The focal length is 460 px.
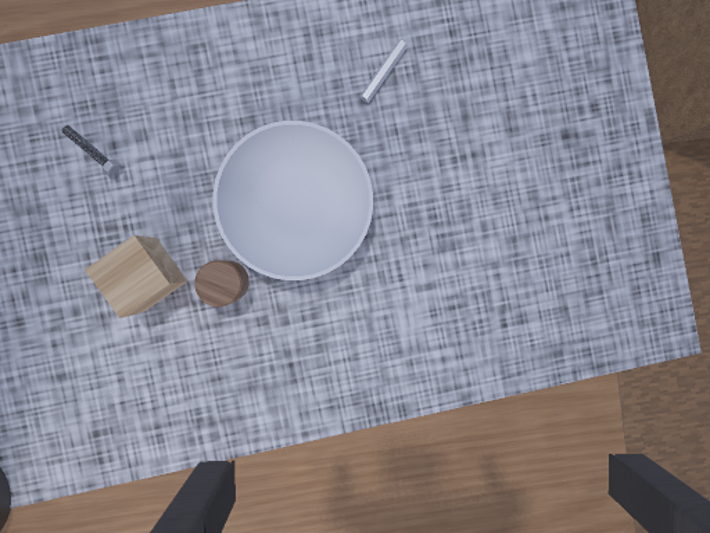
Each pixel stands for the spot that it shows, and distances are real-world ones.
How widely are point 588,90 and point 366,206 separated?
22.1 centimetres

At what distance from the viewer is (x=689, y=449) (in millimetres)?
1352

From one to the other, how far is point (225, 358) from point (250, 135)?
181 millimetres

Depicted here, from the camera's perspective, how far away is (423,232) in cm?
38.9

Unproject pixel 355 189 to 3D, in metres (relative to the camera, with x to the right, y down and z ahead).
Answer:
(0.001, -0.062, 0.368)

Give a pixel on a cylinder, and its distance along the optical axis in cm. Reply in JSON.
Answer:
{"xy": [221, 282], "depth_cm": 34.8}

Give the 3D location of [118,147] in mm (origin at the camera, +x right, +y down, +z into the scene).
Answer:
(-193, -97, 375)

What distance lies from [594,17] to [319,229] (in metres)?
0.297

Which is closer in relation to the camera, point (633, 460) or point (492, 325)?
point (633, 460)

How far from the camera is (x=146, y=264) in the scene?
0.335 meters

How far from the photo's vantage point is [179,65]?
1.235 ft

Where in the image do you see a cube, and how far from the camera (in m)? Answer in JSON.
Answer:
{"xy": [136, 275], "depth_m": 0.335}

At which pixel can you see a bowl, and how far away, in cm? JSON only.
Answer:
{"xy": [293, 200], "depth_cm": 37.9}

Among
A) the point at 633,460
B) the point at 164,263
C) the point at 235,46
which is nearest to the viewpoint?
the point at 633,460

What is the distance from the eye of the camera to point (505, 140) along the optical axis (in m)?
0.391

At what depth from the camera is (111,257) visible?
1.095 ft

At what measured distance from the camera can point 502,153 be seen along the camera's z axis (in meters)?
0.391

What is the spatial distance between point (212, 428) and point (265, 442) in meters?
0.045

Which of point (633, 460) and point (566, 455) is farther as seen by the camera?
point (566, 455)

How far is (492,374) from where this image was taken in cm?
39.4

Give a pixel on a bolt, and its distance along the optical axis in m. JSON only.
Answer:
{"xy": [92, 151], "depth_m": 0.365}
